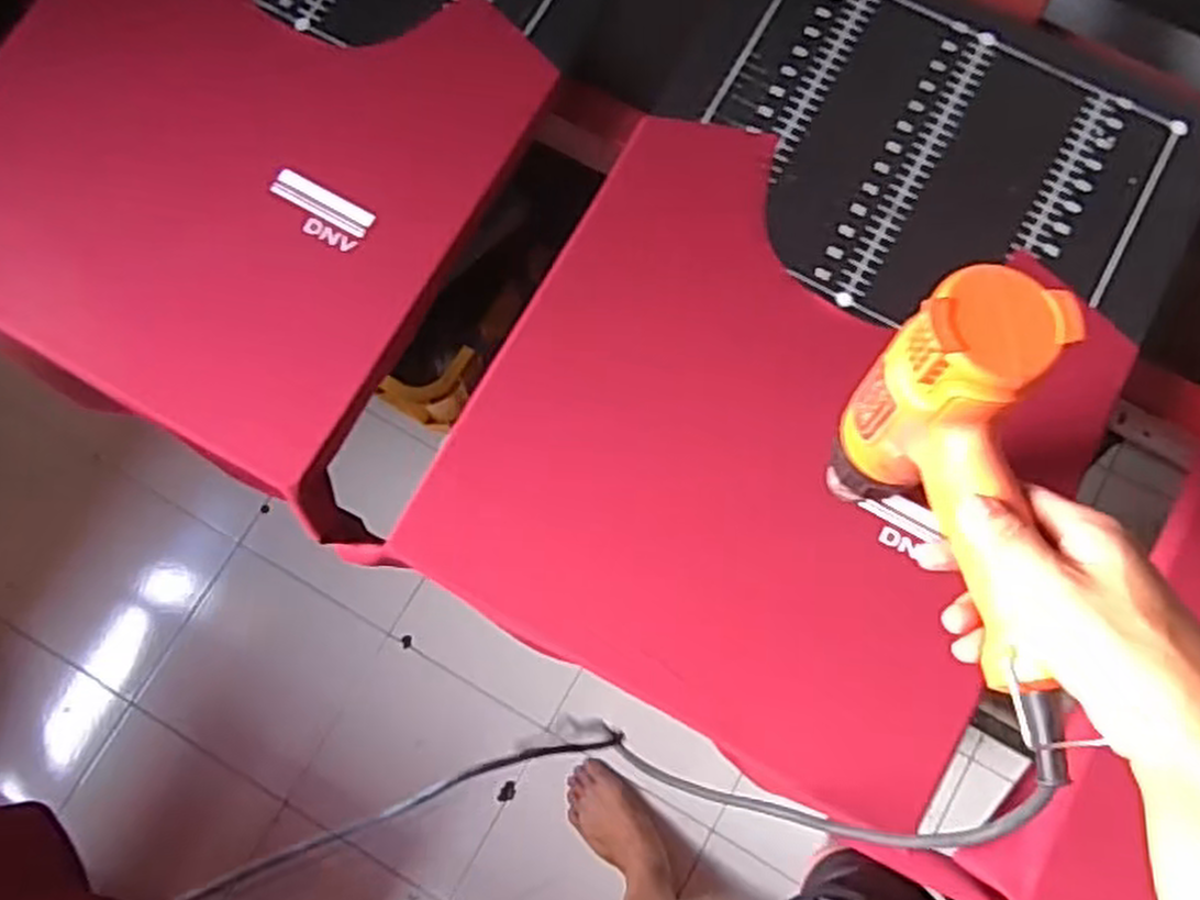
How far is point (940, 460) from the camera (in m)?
0.398
